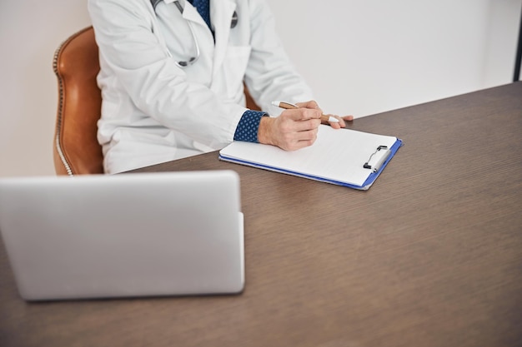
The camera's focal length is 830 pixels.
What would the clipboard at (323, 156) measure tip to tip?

Approximately 0.32 meters

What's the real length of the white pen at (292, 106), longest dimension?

Approximately 0.13 meters

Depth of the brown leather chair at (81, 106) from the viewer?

Approximately 1.84 meters

